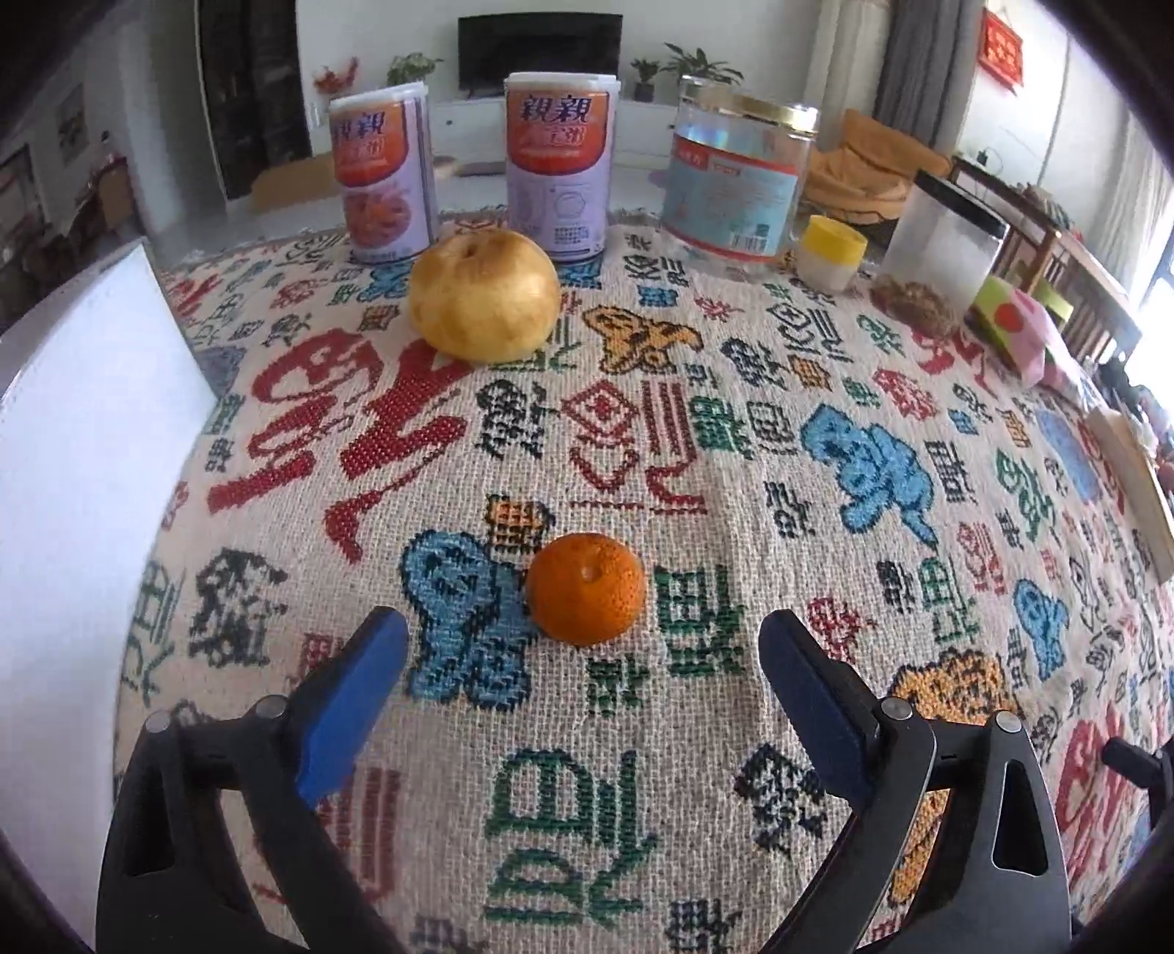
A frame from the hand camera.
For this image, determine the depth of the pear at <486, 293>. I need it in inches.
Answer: 6.1 inches.
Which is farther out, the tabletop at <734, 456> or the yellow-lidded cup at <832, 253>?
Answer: The yellow-lidded cup.
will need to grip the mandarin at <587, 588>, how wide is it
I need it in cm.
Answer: 3.2 centimetres.
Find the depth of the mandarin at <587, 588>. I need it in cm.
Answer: 11.2 centimetres.
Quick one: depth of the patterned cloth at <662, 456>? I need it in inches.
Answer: 6.5 inches.
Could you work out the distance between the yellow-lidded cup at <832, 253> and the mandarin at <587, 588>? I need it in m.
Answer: 0.275 metres.
